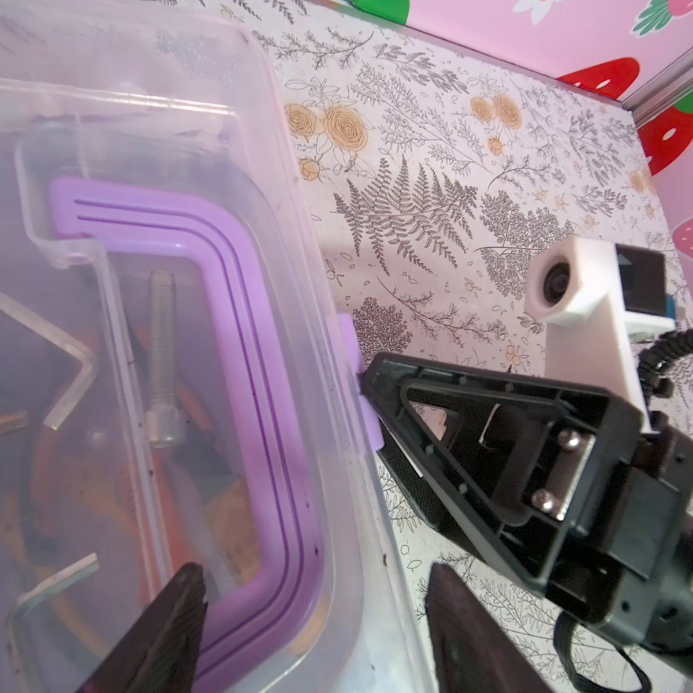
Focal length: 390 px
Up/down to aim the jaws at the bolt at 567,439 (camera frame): Up
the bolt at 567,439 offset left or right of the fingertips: Right: 83 mm
